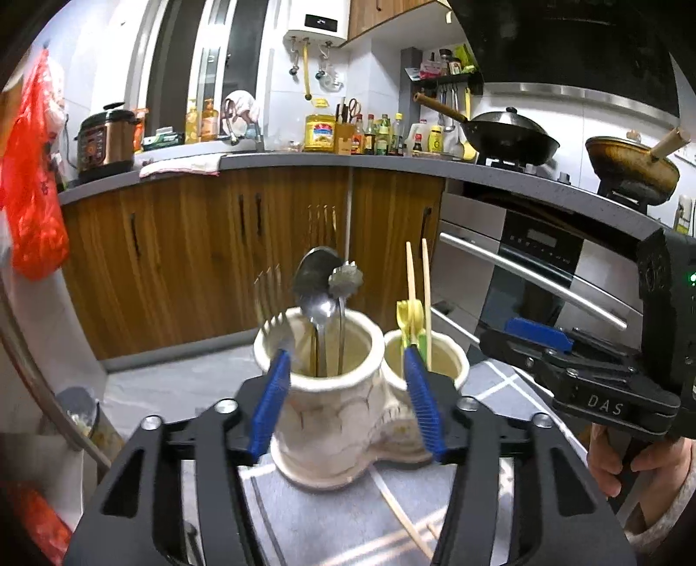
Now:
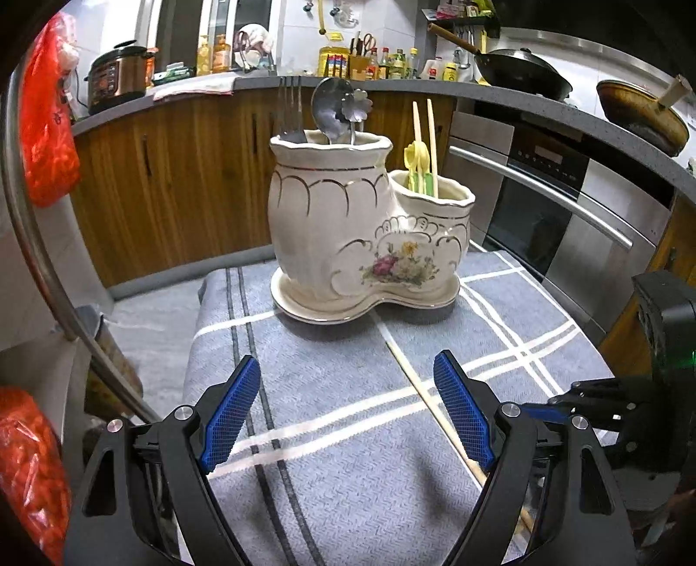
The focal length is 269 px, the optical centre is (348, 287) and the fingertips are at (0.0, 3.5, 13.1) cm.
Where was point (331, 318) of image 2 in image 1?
[331, 482]
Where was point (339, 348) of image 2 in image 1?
[339, 501]
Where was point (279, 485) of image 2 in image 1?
out of view
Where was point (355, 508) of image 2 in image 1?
out of view
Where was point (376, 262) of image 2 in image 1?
[370, 444]
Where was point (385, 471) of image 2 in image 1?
out of view
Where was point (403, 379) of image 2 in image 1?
[396, 524]
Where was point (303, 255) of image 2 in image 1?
[301, 450]
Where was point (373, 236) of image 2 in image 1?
[366, 436]
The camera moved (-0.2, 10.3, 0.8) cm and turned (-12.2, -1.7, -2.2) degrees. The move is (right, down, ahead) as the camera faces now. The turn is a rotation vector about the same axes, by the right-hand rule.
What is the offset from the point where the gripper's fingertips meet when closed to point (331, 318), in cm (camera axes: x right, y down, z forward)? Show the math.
In image 1: (331, 482)
Lens distortion: too large to triangulate
Depth ~ 21.5 cm
Right of the camera = (x - centre x) * depth / focal length = (331 - 348) * 21.5 / 269 = -1.4 cm
Down from the camera = (y - centre y) * depth / focal length = (318 - 287) * 21.5 / 269 = 2.5 cm
From the fingertips = (right, down, depth) - fingertips = (-1.4, 2.5, 21.5) - (0.0, 3.5, 13.1) = (-1.4, -1.0, 8.4) cm
Is that point where the fingertips would close? no
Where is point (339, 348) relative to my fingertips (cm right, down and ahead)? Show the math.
In image 1: (339, 501)
Lens distortion: too large to triangulate
Depth ~ 22.0 cm
Right of the camera = (x - centre x) * depth / focal length = (339 - 348) * 22.0 / 269 = -0.7 cm
Down from the camera = (y - centre y) * depth / focal length = (348 - 287) * 22.0 / 269 = 5.0 cm
From the fingertips = (right, down, depth) - fingertips = (-0.7, 5.0, 22.0) - (0.0, 3.5, 13.1) = (-0.7, 1.5, 8.9) cm
Is that point where the fingertips would close? no
